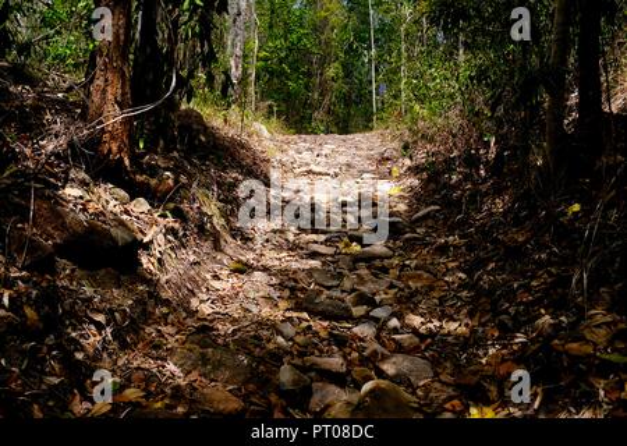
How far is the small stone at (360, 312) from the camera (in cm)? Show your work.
Edges: (351, 312), (370, 309)
Physical span ≈ 12.9 cm
Apparent span = sqrt((370 - 351)^2 + (312 - 309)^2) = 19 px
Focal length ≈ 490 px
Depth = focal length * physical span / apparent span = 490 * 12.9 / 19 = 332.7 cm
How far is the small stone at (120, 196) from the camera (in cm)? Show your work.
Edges: (109, 188), (129, 201)
Physical span ≈ 17.3 cm
Apparent span = sqrt((129 - 109)^2 + (201 - 188)^2) = 24 px
Depth = focal length * physical span / apparent span = 490 * 17.3 / 24 = 353.2 cm
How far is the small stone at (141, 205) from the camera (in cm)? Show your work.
Edges: (129, 206), (150, 206)
Physical span ≈ 14.9 cm
Apparent span = 150 - 129 = 21 px
Depth = focal length * physical span / apparent span = 490 * 14.9 / 21 = 347.7 cm
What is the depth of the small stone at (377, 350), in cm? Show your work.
Edges: (365, 343), (387, 358)
Physical span ≈ 15.4 cm
Apparent span = sqrt((387 - 365)^2 + (358 - 343)^2) = 27 px
Depth = focal length * physical span / apparent span = 490 * 15.4 / 27 = 279.5 cm
